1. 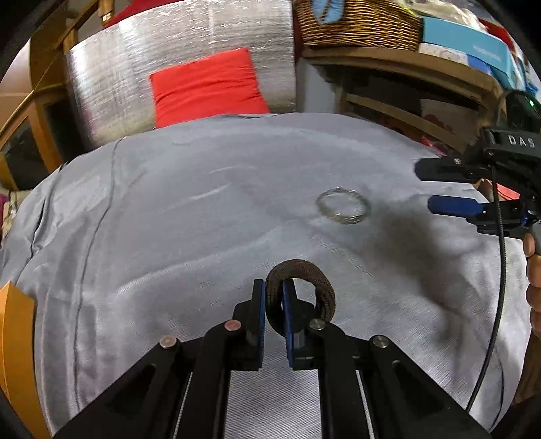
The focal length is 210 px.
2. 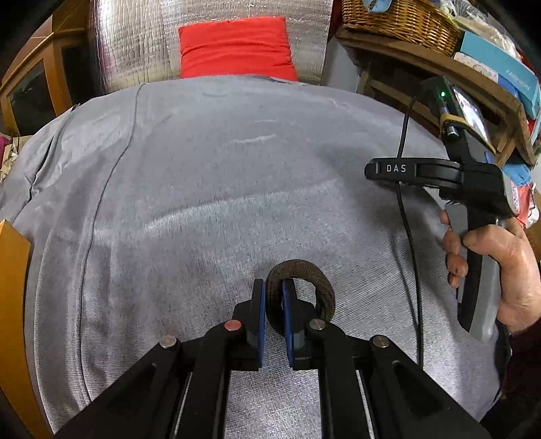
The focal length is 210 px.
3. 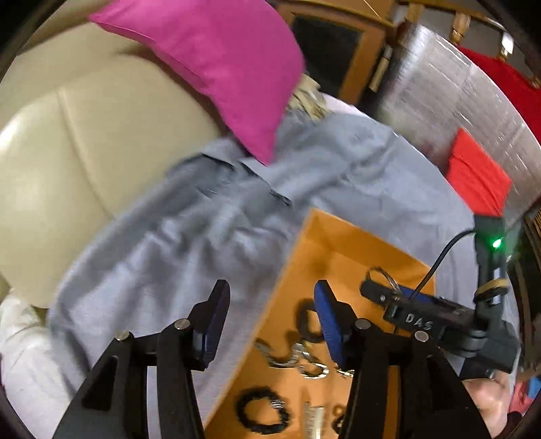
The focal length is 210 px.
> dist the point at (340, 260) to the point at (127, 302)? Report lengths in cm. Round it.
28 cm
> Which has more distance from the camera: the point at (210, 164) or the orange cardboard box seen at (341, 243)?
the point at (210, 164)
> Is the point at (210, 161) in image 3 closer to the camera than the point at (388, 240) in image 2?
no
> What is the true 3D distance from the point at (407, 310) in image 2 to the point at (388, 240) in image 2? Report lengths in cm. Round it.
7 cm
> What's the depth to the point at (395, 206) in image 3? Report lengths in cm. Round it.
40 cm
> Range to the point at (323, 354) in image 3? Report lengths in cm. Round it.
20 cm
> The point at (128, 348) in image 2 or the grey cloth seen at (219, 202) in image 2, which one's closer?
the point at (128, 348) in image 2
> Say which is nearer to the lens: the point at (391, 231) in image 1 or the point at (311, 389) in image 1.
the point at (311, 389) in image 1
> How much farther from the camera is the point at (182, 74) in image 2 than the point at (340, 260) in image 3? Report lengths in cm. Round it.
21 cm
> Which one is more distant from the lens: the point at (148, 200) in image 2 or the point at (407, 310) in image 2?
the point at (148, 200) in image 2
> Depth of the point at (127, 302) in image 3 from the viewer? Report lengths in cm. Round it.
19 cm
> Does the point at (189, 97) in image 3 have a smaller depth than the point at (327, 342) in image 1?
no
